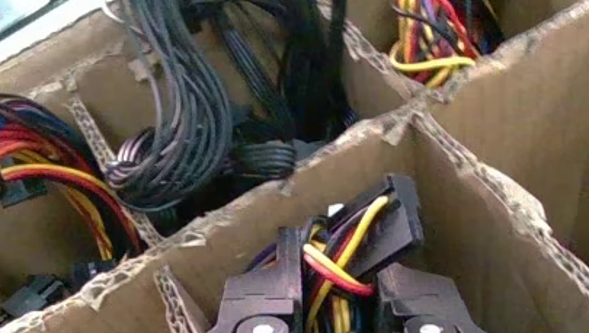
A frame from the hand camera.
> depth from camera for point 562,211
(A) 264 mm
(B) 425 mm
(A) 264 mm
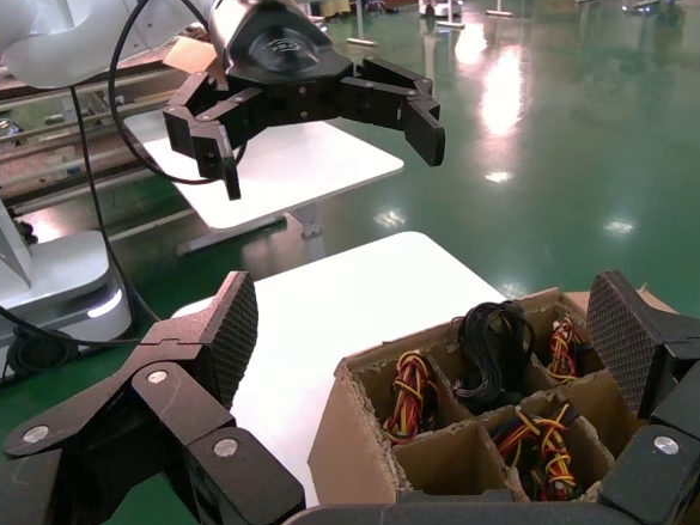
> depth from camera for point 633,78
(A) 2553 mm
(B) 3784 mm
(B) 3784 mm
